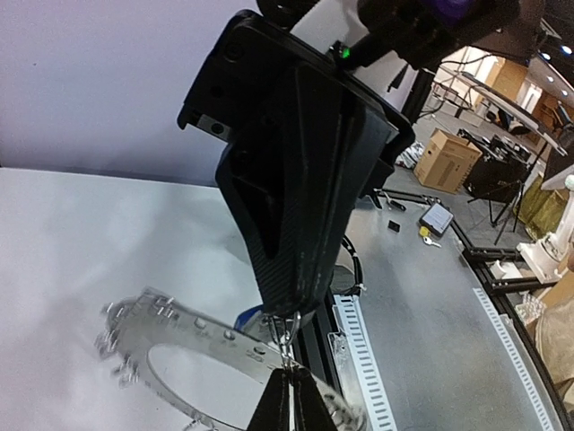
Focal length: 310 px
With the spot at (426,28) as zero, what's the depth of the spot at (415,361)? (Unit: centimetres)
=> 36.0 cm
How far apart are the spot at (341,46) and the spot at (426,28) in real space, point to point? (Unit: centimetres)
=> 4.1 cm
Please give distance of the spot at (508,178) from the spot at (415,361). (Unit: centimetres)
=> 360.1 cm
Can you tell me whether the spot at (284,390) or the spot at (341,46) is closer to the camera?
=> the spot at (284,390)
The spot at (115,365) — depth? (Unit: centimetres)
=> 32.3 cm
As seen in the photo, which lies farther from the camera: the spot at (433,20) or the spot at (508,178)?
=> the spot at (508,178)
